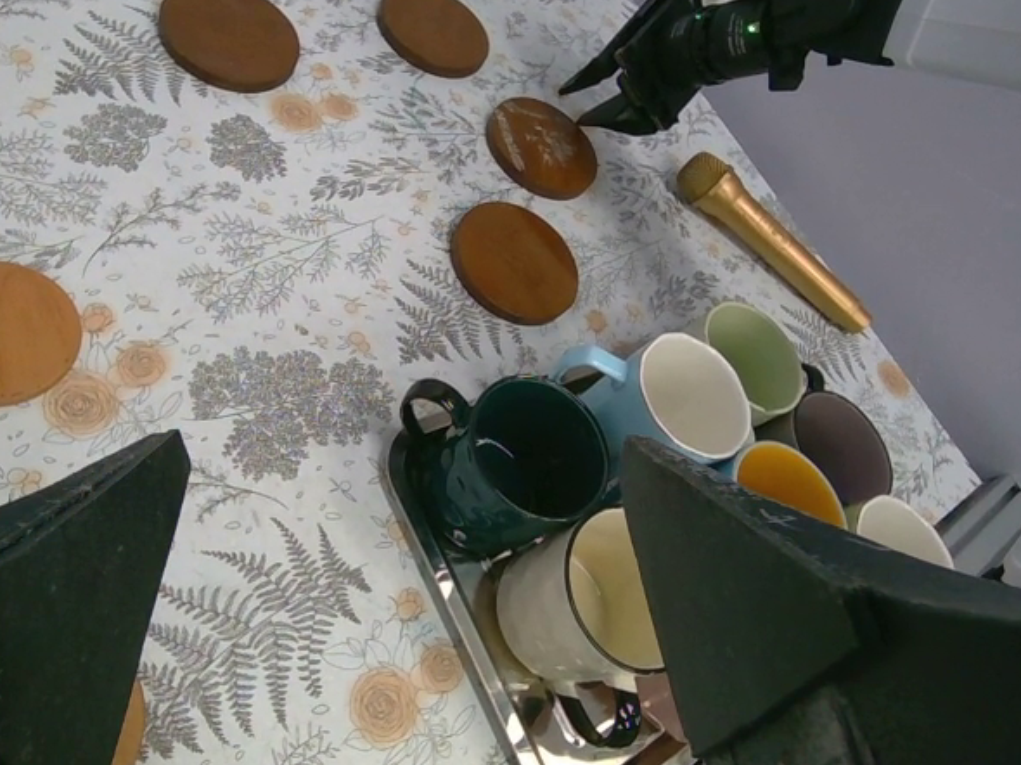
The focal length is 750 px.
Measured from the camera, the closer of the gold microphone at x=710, y=186 and the dark green cup at x=516, y=468 is the dark green cup.
The width across the dark green cup at x=516, y=468 works out to 4.5 in.
From the camera's viewpoint, the closer of the tray at x=459, y=594 and the glossy brown coaster at x=231, y=40 is the tray.
